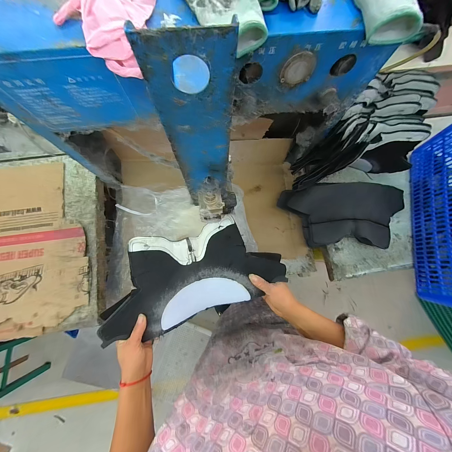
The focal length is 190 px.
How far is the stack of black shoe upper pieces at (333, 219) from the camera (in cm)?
59.1
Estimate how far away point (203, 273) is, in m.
0.357
